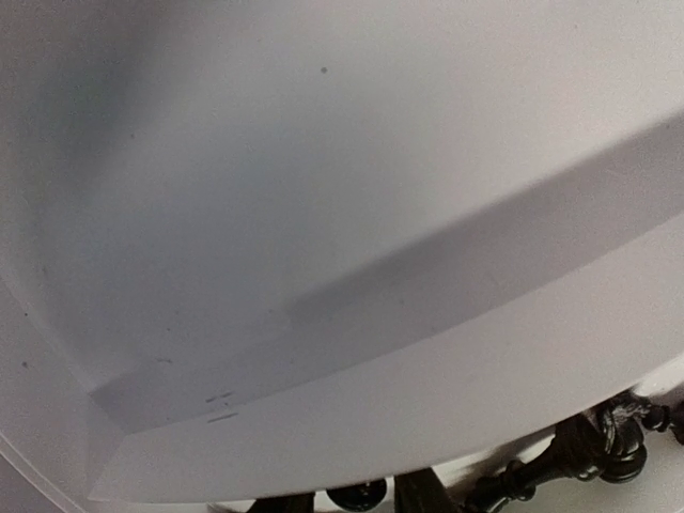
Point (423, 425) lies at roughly 55 millimeters from the camera.
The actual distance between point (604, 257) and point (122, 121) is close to 105 millimeters.
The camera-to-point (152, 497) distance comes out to 69 millimeters.
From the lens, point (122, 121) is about 61 millimeters away.
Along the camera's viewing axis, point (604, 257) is 63 millimeters out.
